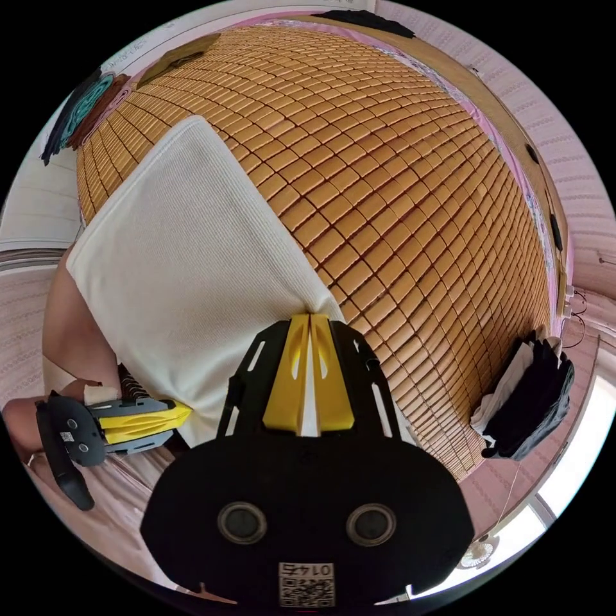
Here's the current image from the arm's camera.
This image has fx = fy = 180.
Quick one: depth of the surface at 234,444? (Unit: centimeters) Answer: The depth is 4.6 centimeters.
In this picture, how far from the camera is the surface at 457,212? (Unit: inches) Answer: Looks like 6.7 inches.
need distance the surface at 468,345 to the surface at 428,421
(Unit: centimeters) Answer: It's about 13.1 centimeters.
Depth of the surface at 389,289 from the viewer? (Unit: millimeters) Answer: Approximately 181 millimeters.
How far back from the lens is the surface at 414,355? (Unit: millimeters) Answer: Somewhere near 195 millimeters.
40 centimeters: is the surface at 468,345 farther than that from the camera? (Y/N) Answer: N
